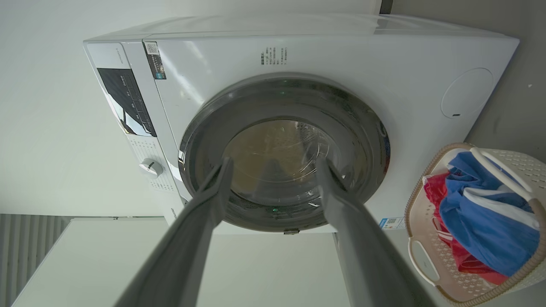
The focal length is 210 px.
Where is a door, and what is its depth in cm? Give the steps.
Location: (354, 128)
Endpoints: (178, 153), (389, 153)
Size in pixels = 389 - 178 = 211 px
Actual size ≈ 46.0 cm
Distance from the camera = focal length × actual size / size in pixels = 210 × 46.0 / 211 = 45.8 cm
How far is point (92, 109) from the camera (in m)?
1.041
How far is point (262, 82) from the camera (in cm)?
36.6
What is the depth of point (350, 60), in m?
0.385
